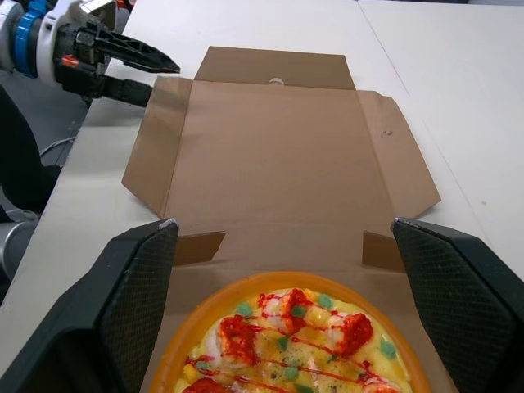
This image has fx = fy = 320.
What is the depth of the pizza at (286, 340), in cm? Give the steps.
Actual size ≈ 12.6 cm
Endpoints: (201, 340), (391, 340)
Size in pixels = 391 - 201 = 190 px
Distance from the camera = focal length * actual size / size in pixels = 320 * 12.6 / 190 = 21.2 cm
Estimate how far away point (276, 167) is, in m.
0.318
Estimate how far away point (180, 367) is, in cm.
19.8
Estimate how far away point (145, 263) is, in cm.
7.3
